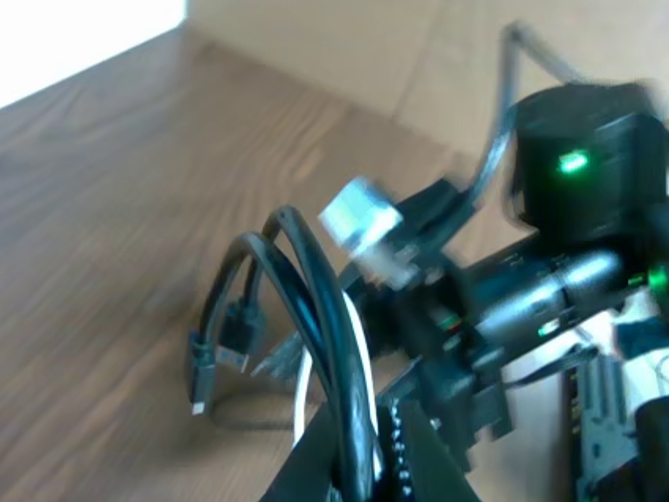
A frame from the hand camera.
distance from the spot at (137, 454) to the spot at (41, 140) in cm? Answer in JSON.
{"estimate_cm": 40.0}

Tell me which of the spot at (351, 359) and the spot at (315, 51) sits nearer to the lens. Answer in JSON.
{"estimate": "spot at (351, 359)"}

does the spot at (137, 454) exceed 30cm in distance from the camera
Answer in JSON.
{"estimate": true}

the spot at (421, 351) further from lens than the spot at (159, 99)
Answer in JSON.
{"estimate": false}

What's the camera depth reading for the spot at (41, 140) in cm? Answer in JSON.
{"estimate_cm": 61.2}

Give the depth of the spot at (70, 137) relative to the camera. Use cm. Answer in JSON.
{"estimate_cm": 62.8}

